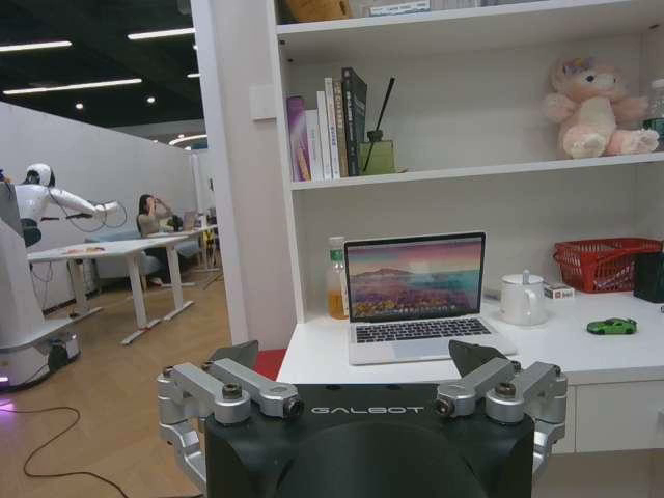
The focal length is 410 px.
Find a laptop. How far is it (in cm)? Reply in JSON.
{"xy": [413, 287], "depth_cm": 89.9}
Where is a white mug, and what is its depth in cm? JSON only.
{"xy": [522, 296], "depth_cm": 85.3}
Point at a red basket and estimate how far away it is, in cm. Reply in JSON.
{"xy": [598, 265], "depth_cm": 102.0}
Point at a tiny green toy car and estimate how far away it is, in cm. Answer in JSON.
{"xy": [614, 326], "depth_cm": 78.0}
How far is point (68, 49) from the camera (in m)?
5.868
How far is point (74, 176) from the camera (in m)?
4.450
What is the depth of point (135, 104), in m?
6.042
